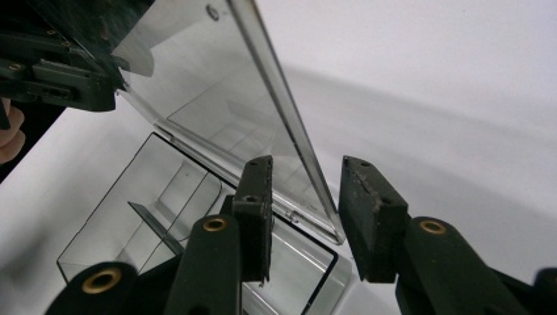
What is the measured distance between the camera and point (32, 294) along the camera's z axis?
0.941ft

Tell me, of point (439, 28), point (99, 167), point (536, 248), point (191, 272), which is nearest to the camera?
point (191, 272)

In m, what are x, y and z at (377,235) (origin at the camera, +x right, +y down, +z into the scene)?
(0.025, 0.020, 0.071)

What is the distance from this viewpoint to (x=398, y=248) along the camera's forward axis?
7.0 centimetres

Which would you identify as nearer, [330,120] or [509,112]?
[509,112]

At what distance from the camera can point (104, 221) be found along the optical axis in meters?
0.229

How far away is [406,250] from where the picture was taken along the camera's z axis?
6.6cm

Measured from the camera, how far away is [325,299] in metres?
0.141

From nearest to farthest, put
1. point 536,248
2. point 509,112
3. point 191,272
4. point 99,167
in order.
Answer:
point 191,272 → point 536,248 → point 509,112 → point 99,167

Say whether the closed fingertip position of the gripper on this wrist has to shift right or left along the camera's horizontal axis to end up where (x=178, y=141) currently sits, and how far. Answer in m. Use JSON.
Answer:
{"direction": "left", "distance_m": 0.085}

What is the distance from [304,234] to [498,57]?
0.555 ft

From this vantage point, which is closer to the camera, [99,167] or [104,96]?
[104,96]

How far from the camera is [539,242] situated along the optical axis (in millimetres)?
136

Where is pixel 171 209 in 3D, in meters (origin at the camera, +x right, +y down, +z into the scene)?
(-0.093, 0.045, 0.247)

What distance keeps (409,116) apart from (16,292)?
1.367 ft

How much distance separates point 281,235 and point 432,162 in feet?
0.348

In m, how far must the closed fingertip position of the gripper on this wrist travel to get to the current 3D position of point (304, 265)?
0.090

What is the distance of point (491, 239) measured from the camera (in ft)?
0.473

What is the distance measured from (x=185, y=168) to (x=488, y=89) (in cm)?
23.8

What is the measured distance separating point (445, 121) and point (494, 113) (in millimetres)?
25

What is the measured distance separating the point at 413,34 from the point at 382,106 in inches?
2.63

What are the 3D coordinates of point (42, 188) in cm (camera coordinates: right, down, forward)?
(-31.1, 4.1, 37.4)

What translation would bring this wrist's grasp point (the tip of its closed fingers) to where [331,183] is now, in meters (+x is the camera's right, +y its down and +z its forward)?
(0.028, 0.011, 0.083)

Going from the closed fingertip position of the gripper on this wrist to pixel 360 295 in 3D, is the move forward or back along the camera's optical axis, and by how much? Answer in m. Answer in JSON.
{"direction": "forward", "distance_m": 0.047}

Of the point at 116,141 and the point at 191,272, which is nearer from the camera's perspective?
the point at 191,272

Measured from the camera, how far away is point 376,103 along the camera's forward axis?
0.677 feet

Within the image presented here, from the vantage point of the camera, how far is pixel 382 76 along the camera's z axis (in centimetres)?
21.3
